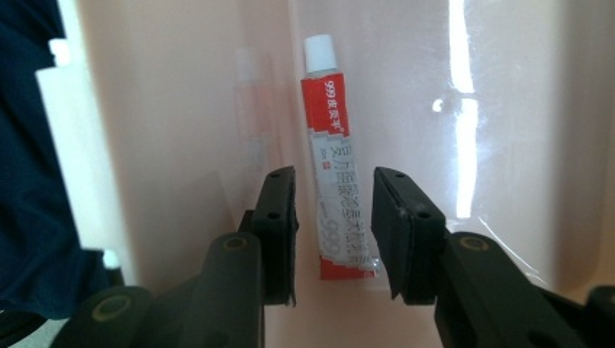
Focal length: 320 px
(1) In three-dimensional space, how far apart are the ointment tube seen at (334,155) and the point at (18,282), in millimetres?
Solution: 302 mm
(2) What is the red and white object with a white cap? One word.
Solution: Tube
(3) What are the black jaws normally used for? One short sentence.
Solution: They are used to grasp and hold objects.
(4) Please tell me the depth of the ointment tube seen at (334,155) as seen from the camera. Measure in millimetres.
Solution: 154 mm
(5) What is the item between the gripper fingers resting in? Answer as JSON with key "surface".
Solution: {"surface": "pale plastic bin"}
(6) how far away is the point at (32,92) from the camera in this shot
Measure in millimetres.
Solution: 242 mm
